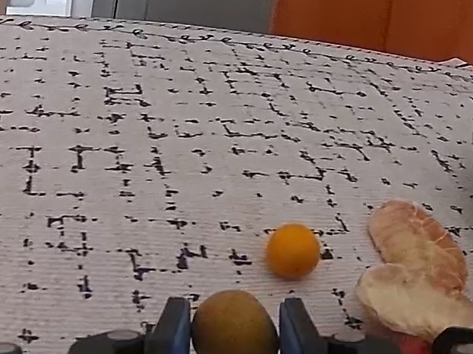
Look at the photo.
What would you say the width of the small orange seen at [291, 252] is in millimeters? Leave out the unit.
24
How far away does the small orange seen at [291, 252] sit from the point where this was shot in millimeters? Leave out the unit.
239
